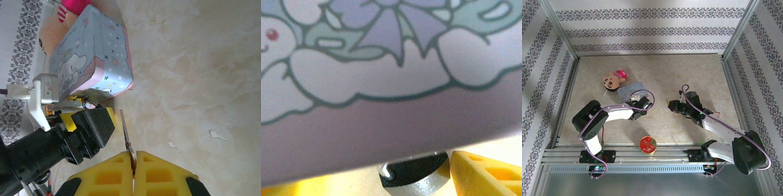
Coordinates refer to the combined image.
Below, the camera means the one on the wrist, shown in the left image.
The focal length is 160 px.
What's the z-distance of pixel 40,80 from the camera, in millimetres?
208mm

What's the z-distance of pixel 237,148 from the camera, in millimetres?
145mm

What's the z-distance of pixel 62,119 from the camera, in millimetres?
230mm

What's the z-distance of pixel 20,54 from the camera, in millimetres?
653mm

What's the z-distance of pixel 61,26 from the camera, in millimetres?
368mm

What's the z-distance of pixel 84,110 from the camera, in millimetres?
202mm

